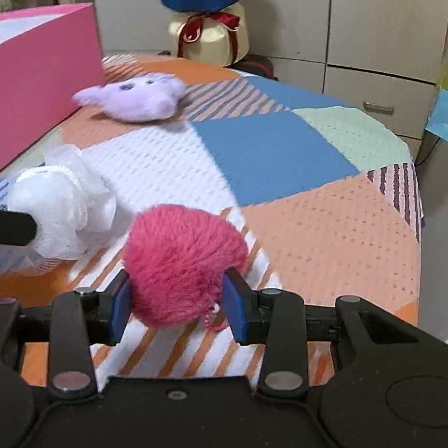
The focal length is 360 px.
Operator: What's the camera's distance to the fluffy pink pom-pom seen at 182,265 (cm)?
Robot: 13.9
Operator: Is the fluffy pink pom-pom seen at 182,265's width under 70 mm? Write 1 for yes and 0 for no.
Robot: 1
